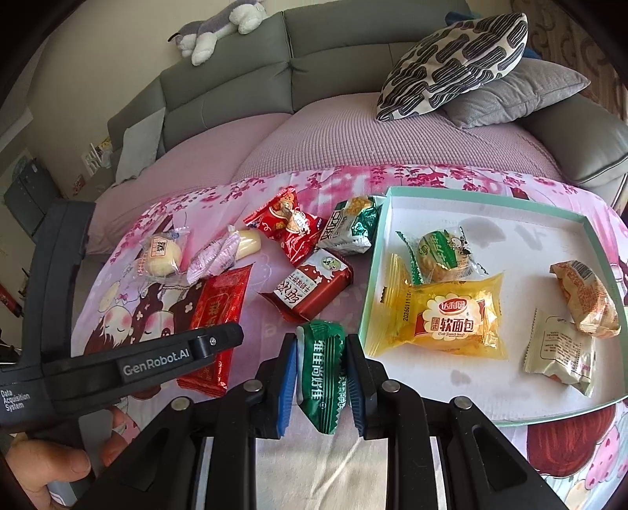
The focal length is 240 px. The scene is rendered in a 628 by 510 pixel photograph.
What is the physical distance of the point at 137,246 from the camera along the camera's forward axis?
373 millimetres

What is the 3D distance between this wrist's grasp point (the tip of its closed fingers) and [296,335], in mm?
22

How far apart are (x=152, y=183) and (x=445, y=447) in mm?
972

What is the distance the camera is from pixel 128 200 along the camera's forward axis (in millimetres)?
695

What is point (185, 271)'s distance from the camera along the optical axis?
0.979 ft

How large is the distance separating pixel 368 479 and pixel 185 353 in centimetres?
15.0

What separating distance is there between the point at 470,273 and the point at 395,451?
0.19 metres

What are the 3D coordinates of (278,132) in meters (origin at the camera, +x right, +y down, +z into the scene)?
(-0.109, -0.389, 0.560)

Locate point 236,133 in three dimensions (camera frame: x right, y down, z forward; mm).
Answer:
(-285, -502, 701)

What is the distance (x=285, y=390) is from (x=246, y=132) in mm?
835

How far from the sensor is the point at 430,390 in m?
0.15

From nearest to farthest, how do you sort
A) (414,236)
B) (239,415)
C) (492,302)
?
(239,415) < (492,302) < (414,236)

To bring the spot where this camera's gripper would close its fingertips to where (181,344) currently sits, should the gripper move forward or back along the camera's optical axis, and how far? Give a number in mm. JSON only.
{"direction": "back", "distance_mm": 38}

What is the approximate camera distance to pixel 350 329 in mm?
201

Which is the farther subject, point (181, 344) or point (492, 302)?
point (492, 302)

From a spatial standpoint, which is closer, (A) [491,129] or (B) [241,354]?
(B) [241,354]

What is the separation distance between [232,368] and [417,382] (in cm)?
16.1

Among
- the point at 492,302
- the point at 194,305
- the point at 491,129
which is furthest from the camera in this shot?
the point at 491,129

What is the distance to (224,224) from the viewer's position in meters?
0.34

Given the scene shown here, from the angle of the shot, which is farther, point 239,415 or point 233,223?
point 233,223

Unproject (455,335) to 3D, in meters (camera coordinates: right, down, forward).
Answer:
(0.088, 0.038, 0.135)

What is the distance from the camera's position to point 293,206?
263 millimetres

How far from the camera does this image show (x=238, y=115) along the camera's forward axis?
81.2 centimetres

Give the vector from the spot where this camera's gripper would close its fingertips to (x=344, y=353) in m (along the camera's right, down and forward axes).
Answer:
(0.011, -0.001, -0.022)

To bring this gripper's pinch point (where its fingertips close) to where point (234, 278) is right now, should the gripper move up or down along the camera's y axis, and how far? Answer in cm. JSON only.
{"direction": "up", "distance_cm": 3.5}

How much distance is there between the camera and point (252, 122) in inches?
29.39

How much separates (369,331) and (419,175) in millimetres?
242
